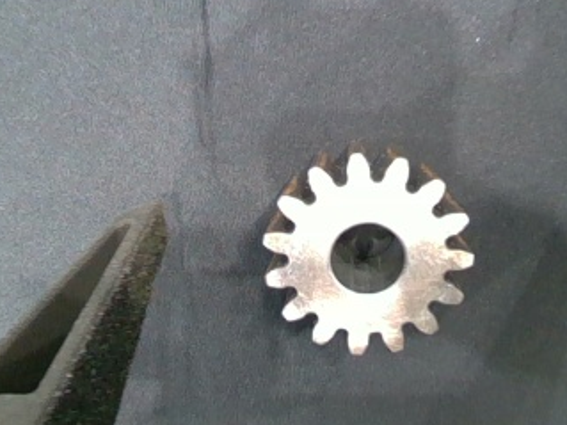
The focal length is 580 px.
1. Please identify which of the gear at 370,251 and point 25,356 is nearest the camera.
point 25,356
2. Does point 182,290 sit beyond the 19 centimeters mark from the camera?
no
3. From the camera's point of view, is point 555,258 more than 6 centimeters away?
yes
